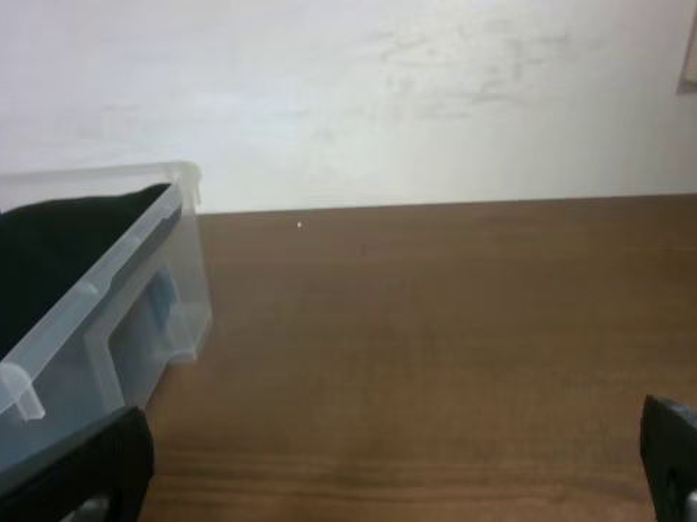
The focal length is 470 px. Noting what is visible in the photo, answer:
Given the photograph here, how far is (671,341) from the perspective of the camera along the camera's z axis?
1.142ft

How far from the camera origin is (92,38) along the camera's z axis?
0.557m

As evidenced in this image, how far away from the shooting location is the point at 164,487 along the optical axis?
0.928ft

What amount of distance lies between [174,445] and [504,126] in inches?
19.02

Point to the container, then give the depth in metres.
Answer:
[105, 296], 0.239 metres

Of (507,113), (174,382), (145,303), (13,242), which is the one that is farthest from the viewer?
(507,113)

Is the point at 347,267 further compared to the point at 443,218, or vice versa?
the point at 443,218

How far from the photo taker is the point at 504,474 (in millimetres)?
267

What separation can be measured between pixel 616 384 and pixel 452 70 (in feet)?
1.249

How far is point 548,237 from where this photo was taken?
0.514 metres

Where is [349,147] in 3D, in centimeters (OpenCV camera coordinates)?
(0.2, -14.3, 59.3)

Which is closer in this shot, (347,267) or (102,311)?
(102,311)

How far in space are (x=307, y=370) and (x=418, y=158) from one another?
0.337 m

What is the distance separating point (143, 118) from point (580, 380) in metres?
0.567

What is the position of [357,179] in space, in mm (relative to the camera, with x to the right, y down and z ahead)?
(13, -107, 614)

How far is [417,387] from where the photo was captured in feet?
1.095

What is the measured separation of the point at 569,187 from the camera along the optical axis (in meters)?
0.592

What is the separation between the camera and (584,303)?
1.315 feet
